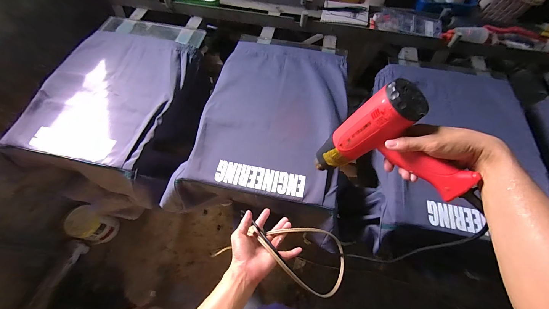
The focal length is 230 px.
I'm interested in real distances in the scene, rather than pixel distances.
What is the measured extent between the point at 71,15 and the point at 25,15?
0.193 metres

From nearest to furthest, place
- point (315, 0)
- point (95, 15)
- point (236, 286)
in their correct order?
point (236, 286)
point (315, 0)
point (95, 15)

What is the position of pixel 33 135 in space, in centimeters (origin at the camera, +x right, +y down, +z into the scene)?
(-73.1, -5.8, 71.1)

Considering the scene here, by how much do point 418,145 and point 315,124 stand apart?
0.381 metres

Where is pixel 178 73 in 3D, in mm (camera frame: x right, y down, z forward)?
(-331, -279, 810)

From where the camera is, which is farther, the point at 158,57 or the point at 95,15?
the point at 95,15

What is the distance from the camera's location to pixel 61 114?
740mm

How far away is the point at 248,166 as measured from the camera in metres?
0.642

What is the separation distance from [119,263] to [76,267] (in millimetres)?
211

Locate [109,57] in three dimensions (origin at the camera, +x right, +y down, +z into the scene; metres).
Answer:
(-0.606, -0.358, 0.862)

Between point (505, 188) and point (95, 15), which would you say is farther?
point (95, 15)

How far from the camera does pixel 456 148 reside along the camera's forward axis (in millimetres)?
325

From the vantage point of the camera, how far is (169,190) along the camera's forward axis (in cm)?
65.1

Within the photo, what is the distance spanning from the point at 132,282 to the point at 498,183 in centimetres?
155.2

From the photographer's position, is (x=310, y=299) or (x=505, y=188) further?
(x=310, y=299)

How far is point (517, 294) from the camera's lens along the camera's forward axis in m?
0.265

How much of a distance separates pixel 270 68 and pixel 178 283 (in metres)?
1.296

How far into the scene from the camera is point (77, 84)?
31.72 inches

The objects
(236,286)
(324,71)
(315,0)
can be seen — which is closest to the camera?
(236,286)

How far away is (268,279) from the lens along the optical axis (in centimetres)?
121.5

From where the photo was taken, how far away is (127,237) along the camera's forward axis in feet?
4.338

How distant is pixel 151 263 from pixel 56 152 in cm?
86.6

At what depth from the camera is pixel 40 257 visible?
3.778ft
